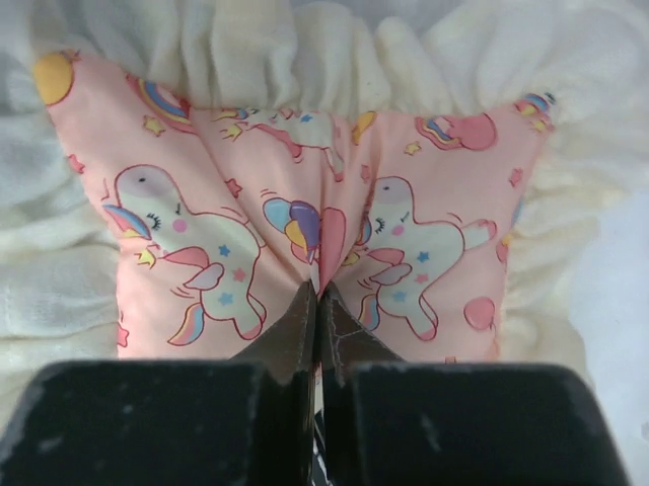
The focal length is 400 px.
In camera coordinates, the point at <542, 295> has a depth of 18 cm.
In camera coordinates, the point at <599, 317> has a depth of 22 cm.
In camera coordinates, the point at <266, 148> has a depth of 14 cm.
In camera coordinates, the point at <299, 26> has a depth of 15 cm.
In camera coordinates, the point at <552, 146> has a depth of 17 cm.
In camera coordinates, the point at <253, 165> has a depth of 14 cm.
